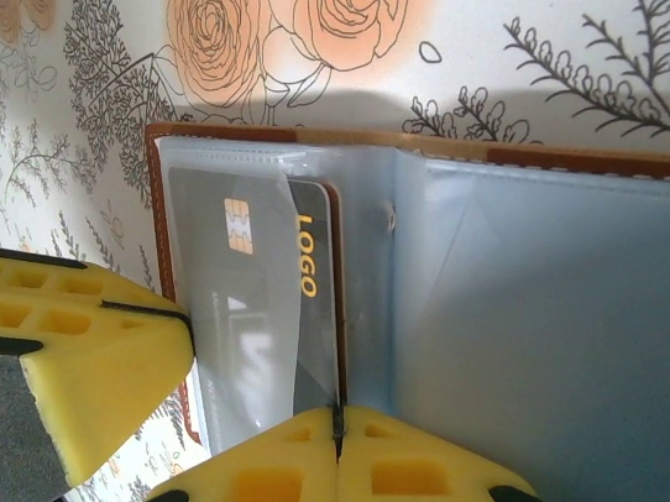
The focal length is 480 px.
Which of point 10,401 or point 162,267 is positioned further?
point 162,267

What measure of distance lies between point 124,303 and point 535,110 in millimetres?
105

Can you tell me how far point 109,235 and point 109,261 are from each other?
12mm

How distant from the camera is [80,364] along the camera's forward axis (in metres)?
0.101

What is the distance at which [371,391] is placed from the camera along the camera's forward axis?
0.092m

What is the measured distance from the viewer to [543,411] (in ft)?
0.222

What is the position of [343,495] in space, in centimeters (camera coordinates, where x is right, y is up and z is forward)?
(0.1, -3.1, 6.1)

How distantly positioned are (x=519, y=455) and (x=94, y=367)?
86mm

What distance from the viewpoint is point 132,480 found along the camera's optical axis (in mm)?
230

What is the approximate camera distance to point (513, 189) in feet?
0.207

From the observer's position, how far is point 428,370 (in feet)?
0.261

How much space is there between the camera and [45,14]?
6.75 inches

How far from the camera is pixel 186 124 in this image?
12.5 cm

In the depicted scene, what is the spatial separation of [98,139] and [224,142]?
0.091 m

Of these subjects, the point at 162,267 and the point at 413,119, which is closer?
the point at 413,119

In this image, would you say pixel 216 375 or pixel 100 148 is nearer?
pixel 216 375

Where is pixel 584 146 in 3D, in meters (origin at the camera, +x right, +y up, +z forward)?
(0.034, 0.014, 0.066)
